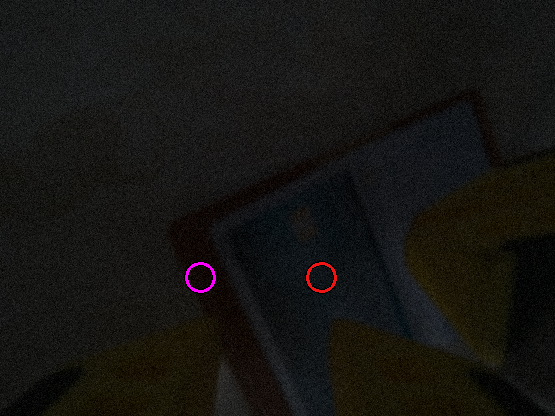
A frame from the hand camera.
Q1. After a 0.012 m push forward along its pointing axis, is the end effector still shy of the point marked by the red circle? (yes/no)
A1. yes

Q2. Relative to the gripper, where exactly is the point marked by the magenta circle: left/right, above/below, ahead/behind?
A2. Shift 0.024 m left, 0.003 m up and 0.022 m forward.

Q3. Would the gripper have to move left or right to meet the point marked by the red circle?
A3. Right, no doubt.

